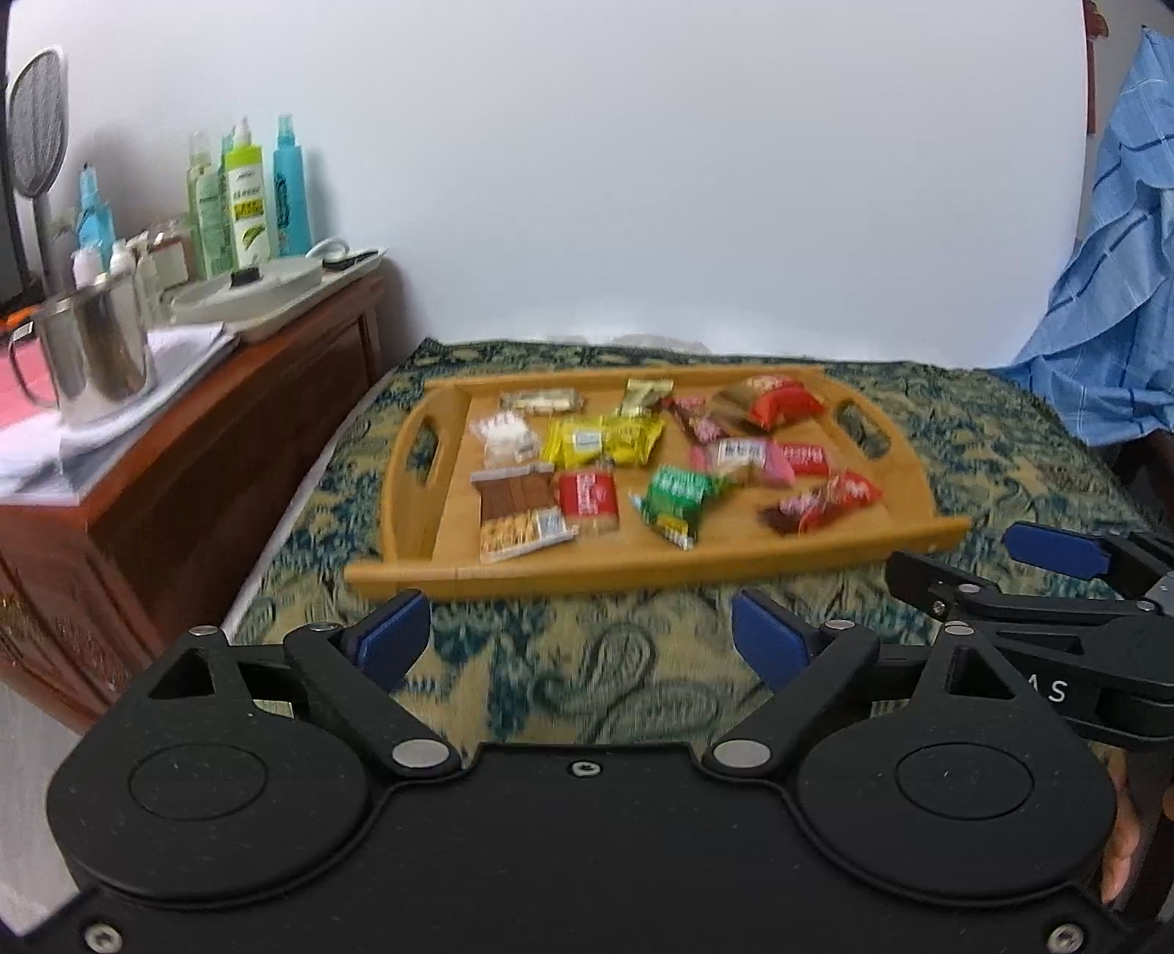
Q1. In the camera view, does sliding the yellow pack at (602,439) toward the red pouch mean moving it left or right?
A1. right

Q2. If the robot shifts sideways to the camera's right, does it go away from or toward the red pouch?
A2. toward

